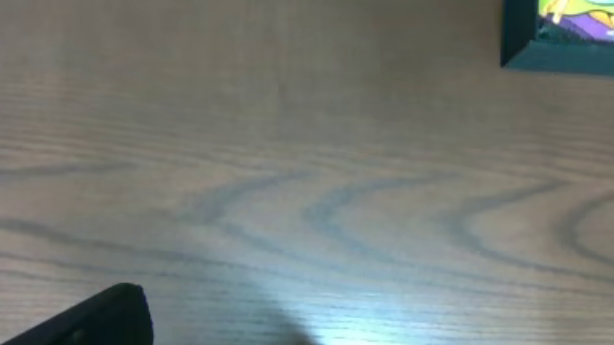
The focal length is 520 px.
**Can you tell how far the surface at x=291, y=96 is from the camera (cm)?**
44.7 cm

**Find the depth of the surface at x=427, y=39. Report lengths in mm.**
438 mm

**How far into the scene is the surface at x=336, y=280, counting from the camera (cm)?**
43.5 cm

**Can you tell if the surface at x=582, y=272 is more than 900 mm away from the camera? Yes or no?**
no

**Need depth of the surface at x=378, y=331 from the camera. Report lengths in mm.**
430 mm

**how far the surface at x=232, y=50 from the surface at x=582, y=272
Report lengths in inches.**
13.9 in

